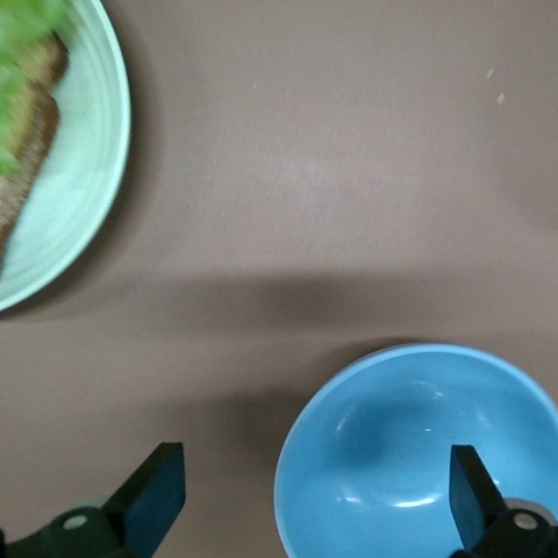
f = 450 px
Relative to the bowl near (x=363, y=465), is steering to the left a move toward or away from it?
Answer:
away from
If the photo were flipped horizontally, which side would the green plate near (x=77, y=185) be on, right or left?
Answer:
right
To turn away from the green plate near (x=77, y=185), should the wrist camera pan left or right?
Answer:
right
To shove the bowl near (x=363, y=465) toward the middle of the image, which side of it do you press on, left or right?
Answer:
right
